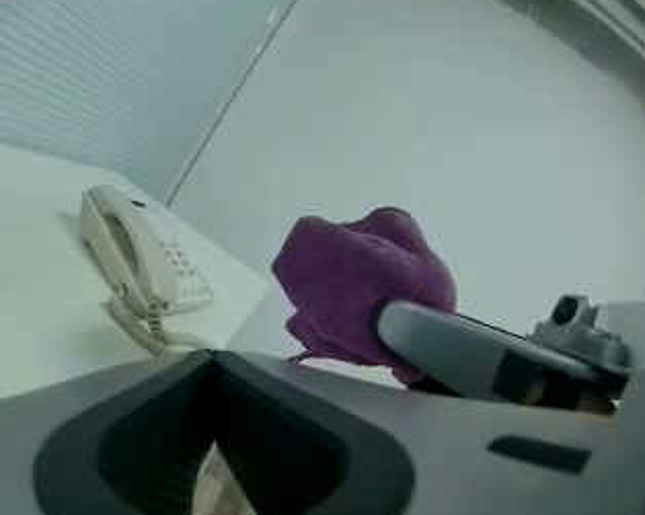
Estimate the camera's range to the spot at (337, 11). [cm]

128.4 centimetres

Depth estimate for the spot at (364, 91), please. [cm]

133.4 centimetres

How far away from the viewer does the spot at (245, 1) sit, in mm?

894 millimetres

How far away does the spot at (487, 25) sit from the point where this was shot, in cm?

137.7 centimetres

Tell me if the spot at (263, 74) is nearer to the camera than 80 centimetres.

no

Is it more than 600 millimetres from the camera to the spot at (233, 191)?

yes

